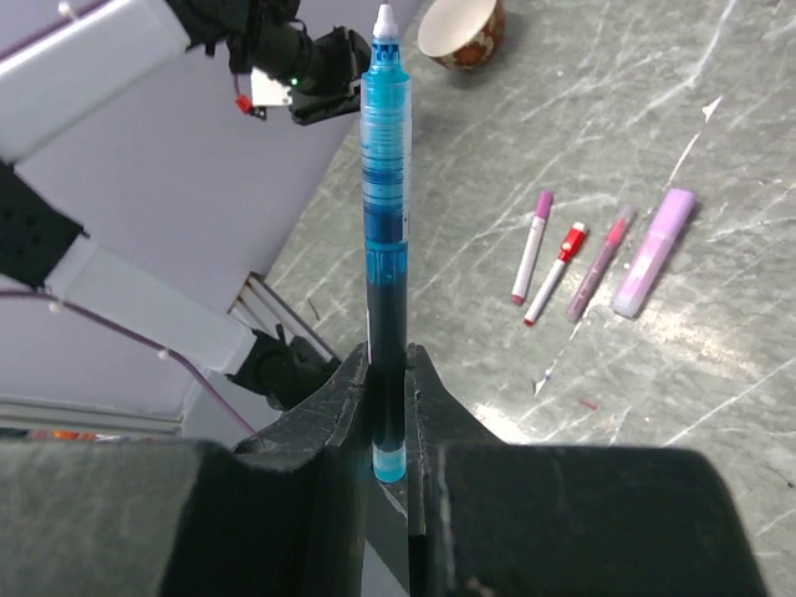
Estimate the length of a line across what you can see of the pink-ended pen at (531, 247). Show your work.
Actual size ≈ 12.4 cm
Opposite edges: (516, 303), (548, 191)
Size in the image = sqrt((548 - 516)^2 + (303 - 191)^2) = 116 px
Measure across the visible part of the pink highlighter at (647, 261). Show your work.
Actual size ≈ 11.8 cm
Opposite edges: (621, 314), (684, 190)
Size in the image = sqrt((684 - 621)^2 + (314 - 190)^2) = 139 px
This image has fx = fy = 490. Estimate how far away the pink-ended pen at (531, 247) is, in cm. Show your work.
Distance = focal length * actual size / size in the image = 490 * 12.4 / 116 = 52.4 cm
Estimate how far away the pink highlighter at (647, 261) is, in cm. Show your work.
Distance = focal length * actual size / size in the image = 490 * 11.8 / 139 = 41.6 cm
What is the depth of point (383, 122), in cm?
9.0
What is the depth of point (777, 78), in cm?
41.2
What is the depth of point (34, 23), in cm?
53.3
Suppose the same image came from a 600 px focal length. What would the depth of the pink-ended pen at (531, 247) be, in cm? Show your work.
Distance = focal length * actual size / size in the image = 600 * 12.4 / 116 = 64.1 cm
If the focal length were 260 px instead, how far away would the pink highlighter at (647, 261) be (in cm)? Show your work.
Distance = focal length * actual size / size in the image = 260 * 11.8 / 139 = 22.1 cm
